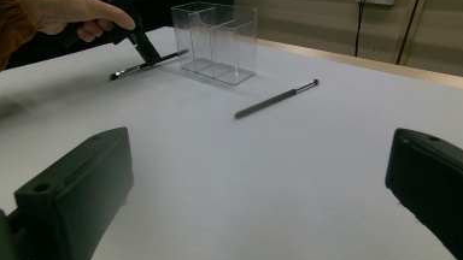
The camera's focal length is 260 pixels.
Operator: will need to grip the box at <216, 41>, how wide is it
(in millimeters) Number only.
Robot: 131
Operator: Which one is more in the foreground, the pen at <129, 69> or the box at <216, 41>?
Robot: box
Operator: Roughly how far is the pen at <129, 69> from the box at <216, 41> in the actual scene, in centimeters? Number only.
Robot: 17.1
